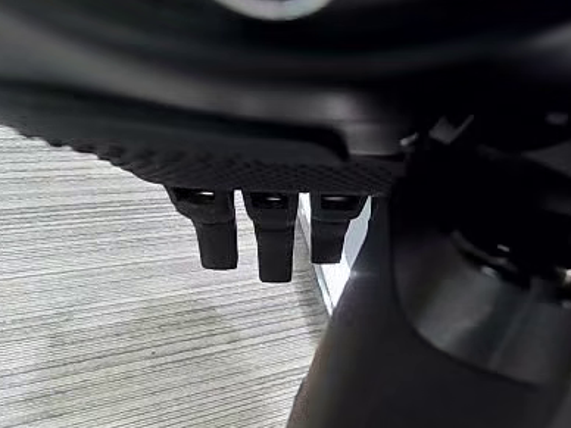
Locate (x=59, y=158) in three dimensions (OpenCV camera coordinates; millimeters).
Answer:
(-354, -84, 765)

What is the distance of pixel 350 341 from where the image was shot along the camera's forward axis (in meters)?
0.083

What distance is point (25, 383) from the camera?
1.948 ft

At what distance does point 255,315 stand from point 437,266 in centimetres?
65.9

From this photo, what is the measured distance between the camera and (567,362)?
6.4cm

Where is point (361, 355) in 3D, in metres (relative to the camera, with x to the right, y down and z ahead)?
(0.014, 0.026, 0.080)

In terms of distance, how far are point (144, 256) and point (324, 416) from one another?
2.187 feet

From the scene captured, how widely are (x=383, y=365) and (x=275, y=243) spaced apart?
0.287 feet

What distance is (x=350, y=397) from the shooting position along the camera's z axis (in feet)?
0.269

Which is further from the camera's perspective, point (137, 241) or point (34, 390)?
point (137, 241)

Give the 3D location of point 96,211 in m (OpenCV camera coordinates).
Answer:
(-0.292, -0.001, 0.734)

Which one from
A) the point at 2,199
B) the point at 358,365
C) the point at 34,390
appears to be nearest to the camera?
the point at 358,365

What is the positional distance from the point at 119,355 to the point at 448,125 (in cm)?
66.1

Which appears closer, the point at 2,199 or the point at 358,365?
the point at 358,365

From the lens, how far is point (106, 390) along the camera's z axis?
0.609 metres

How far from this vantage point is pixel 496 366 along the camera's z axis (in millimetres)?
65

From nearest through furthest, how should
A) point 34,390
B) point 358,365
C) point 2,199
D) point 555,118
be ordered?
point 555,118
point 358,365
point 34,390
point 2,199

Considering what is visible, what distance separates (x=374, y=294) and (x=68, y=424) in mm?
637

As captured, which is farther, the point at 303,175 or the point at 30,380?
the point at 30,380

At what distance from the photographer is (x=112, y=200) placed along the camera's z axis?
749 mm

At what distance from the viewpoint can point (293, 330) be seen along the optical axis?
2.319 feet

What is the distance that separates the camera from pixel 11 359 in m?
0.604
